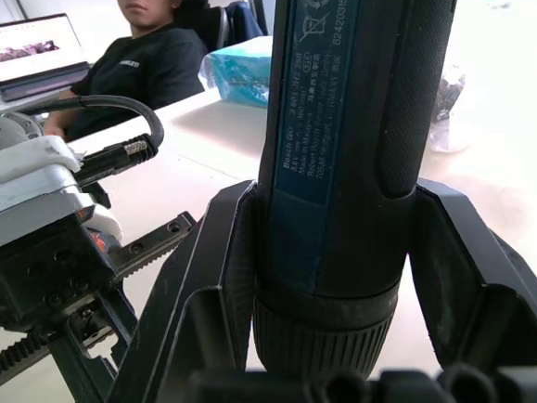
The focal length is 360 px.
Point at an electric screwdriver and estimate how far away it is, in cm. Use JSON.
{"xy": [364, 22], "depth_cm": 6.1}
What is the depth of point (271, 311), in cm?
8.5
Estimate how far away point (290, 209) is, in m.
0.07
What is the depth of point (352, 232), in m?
0.07
